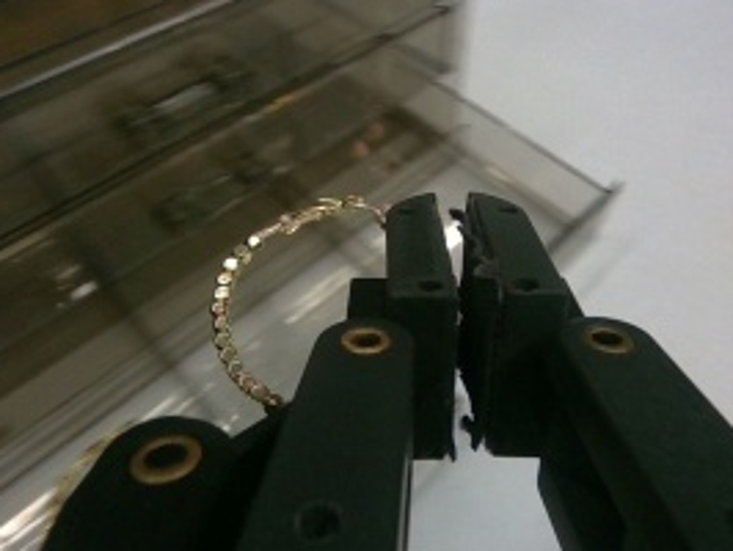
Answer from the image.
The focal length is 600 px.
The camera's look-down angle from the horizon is 55°.
